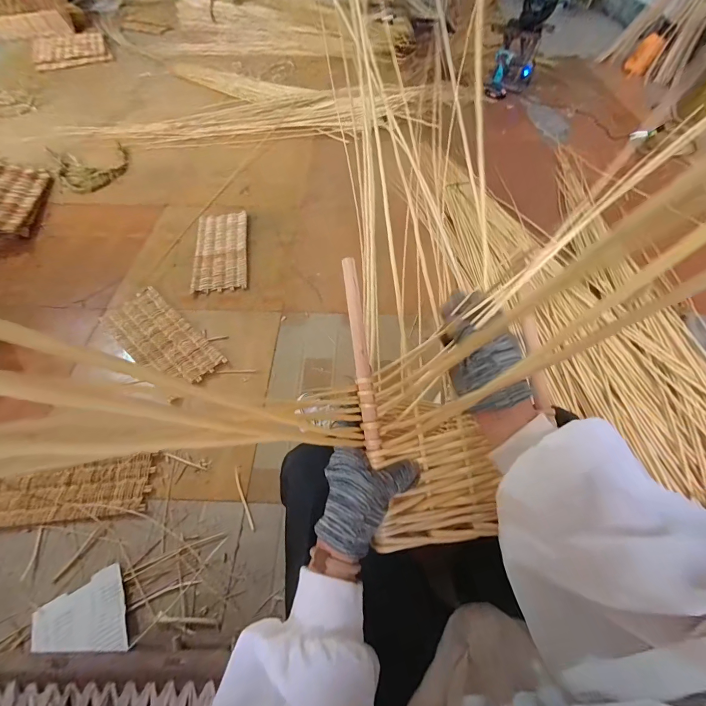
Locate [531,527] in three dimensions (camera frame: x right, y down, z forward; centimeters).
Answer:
(14.3, 14.0, 28.4)

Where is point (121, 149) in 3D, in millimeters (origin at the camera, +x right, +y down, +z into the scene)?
(-1241, -1091, 1902)

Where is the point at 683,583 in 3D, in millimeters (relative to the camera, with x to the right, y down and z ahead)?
(233, 163, 250)

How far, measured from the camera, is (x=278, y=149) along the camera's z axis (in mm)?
1807

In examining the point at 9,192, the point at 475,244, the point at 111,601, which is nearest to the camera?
the point at 111,601

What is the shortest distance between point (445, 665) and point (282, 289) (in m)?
1.117

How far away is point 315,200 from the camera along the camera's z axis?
1669 mm

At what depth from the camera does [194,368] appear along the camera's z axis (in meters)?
1.068

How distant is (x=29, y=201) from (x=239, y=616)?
1920mm

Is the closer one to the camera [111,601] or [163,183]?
[111,601]

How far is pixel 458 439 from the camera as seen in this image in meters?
0.384

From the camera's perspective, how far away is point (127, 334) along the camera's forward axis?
1146 millimetres

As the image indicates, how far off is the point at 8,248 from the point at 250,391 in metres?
1.316

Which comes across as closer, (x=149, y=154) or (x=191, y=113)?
(x=149, y=154)

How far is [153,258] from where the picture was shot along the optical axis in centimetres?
137.9

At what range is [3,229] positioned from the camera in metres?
1.405

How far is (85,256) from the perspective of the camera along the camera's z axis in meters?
1.387

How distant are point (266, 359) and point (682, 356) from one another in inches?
44.90

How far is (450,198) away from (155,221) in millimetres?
1290

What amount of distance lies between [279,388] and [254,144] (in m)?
1.509

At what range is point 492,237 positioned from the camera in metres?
1.345

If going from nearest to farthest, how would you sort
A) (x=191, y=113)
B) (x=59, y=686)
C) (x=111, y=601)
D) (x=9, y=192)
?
1. (x=59, y=686)
2. (x=111, y=601)
3. (x=9, y=192)
4. (x=191, y=113)

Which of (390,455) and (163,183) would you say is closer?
(390,455)
